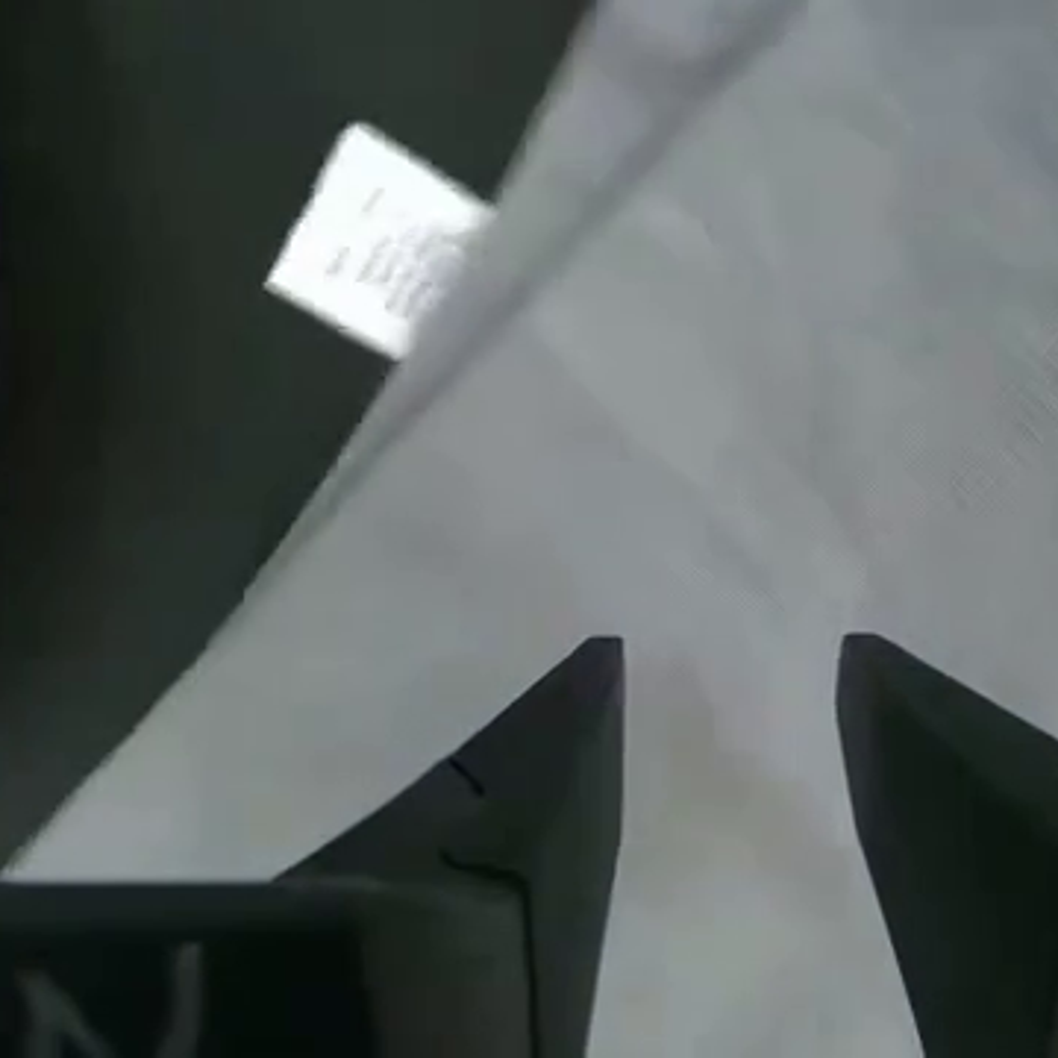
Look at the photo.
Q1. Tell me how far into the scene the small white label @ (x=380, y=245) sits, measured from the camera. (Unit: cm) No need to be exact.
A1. 14 centimetres

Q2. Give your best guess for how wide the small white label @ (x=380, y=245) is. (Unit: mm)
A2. 24 millimetres

